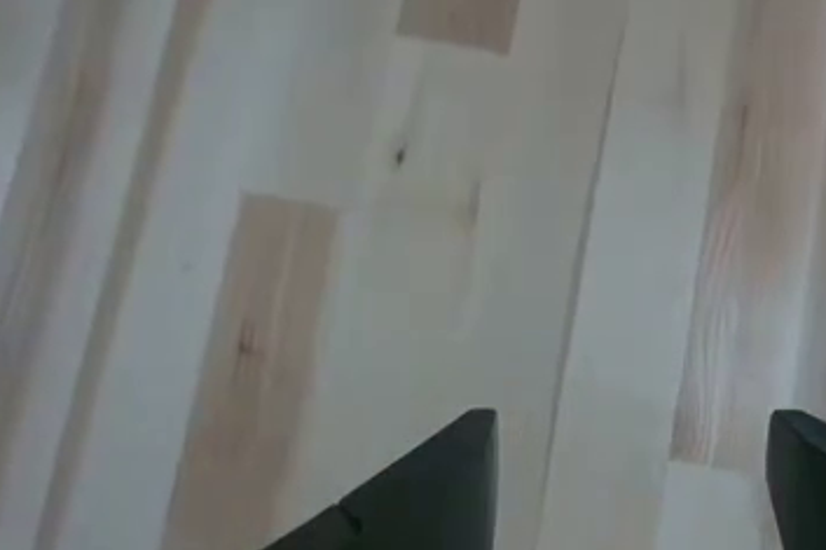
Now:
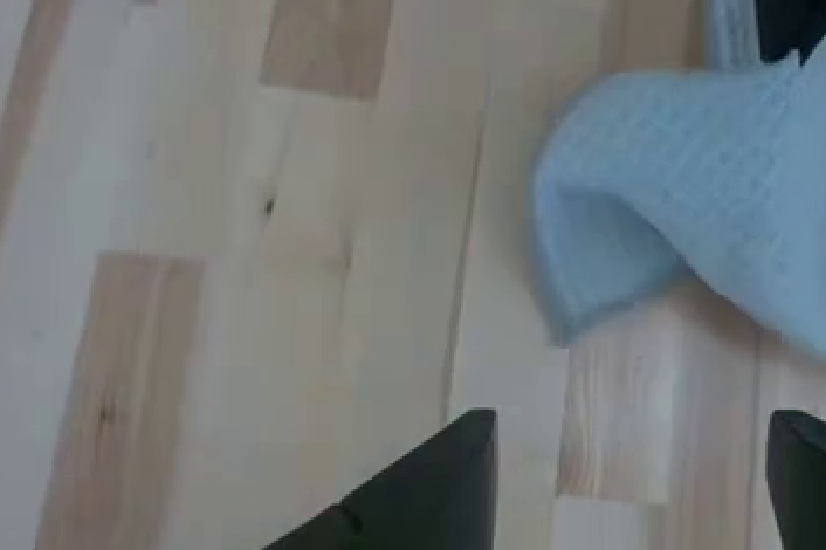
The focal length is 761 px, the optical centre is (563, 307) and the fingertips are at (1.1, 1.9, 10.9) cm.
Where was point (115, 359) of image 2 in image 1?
[254, 296]
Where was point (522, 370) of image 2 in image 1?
[643, 321]
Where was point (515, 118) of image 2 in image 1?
[649, 72]
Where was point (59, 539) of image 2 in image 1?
[201, 462]
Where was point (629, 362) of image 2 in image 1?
[753, 318]
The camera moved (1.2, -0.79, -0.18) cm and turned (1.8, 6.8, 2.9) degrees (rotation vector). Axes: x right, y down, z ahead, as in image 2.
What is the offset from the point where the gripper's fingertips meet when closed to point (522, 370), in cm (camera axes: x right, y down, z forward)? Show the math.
Match in image 1: (643, 321)
Lens distortion: small
Corrected for the turn = (643, 321) rotated by (-1.8, -6.8, -2.9) degrees = (554, 343)
Shift in x = 554 - 522 = 32 px
Pixels from centre = 554 - 563 = -9 px
Depth = (focal length · move right - pixels from centre · move ahead) / shift = (761 · 1.2 - (-9) · (-0.18)) / 32 = (913.2 - 1.62) / 32 = 911.58 / 32 = 28.5 cm
Right of the camera = (x - centre x) · depth / focal length = (522 - 563) · 28.5 / 761 = -1.5 cm
Down from the camera = (y - centre y) · depth / focal length = (370 - 307) · 28.5 / 761 = 2.4 cm
From the fingertips = (right, down, depth) - fingertips = (-1.5, 2.4, 28.5) - (1.1, 1.9, 10.9) = (-2.6, 0.5, 17.6) cm
Would the fingertips close on that exact spot? no
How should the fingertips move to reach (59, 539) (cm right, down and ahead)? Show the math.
Match in image 1: (201, 462)
Lens distortion: small, but there's too little parallax to triangulate reliably
Depth ≈ 25.9 cm
Right of the camera ≈ -17.4 cm
Down from the camera ≈ 8.0 cm
From the fingertips = (right, down, depth) - fingertips = (-17.4, 8.0, 25.9) - (1.1, 1.9, 10.9) = (-18.5, 6.1, 15.0) cm
Would the fingertips close on that exact spot? no
